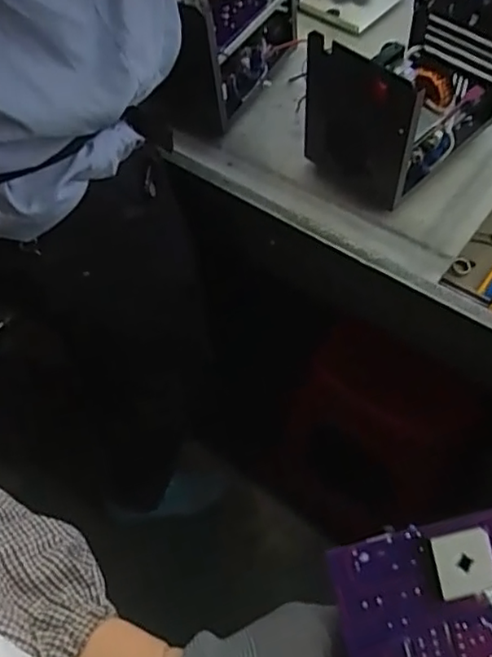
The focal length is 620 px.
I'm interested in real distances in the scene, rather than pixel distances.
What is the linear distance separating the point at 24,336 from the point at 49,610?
1249 millimetres

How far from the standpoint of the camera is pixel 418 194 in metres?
0.810

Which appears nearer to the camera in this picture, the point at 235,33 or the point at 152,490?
the point at 235,33

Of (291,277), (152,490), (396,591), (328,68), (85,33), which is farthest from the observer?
(152,490)

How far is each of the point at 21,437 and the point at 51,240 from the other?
0.894 m

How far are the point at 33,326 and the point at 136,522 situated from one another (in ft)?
1.701

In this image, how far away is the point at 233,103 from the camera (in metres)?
0.904

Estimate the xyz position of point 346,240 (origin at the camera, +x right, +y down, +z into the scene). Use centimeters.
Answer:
(12.6, -10.9, 77.8)

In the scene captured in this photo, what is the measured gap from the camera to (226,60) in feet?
2.723

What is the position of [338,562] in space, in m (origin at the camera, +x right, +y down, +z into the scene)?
(0.046, 0.117, 0.305)

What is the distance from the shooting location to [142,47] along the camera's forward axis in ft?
1.944

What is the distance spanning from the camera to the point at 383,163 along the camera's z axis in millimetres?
729

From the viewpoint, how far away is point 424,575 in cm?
30.3

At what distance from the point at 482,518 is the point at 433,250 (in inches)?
19.80

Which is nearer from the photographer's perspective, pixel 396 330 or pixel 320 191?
pixel 320 191

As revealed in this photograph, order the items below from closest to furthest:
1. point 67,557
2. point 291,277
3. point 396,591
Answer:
1. point 396,591
2. point 67,557
3. point 291,277

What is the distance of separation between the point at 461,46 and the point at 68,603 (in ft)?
2.709

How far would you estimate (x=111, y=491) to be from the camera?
4.471ft

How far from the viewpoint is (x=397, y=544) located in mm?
306

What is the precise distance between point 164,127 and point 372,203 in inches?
12.15

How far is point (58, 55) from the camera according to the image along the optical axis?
1.743 ft

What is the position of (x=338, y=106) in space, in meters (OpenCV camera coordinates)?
(0.104, -0.249, 0.709)

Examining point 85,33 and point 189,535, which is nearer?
point 85,33
